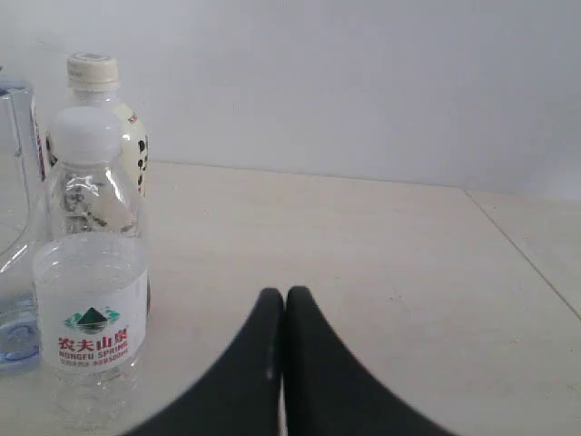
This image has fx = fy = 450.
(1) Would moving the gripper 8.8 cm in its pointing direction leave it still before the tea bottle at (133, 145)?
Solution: yes
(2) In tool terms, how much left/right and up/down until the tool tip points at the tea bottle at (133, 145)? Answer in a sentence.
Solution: For the TCP to aim directly at the tea bottle at (133, 145), the required in-plane correction is 10.2 cm left and 0.0 cm up.
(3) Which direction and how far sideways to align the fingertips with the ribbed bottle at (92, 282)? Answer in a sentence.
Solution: The lateral move that lines the hand up with the ribbed bottle at (92, 282) is 10.3 cm left.
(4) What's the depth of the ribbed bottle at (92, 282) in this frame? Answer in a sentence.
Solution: The picture puts the ribbed bottle at (92, 282) at a depth of 23.9 cm.
